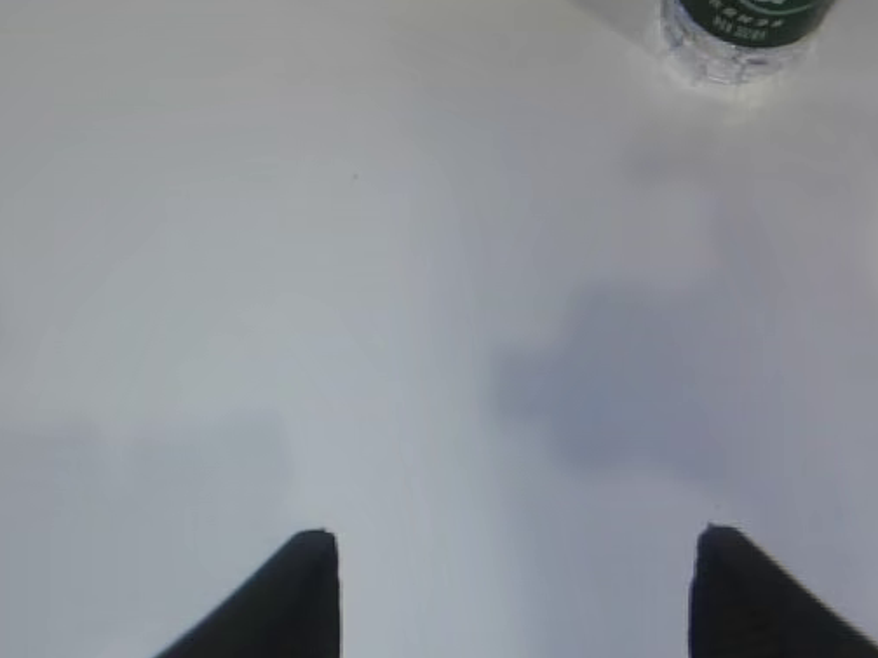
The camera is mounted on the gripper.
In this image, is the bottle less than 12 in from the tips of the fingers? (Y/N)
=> Y
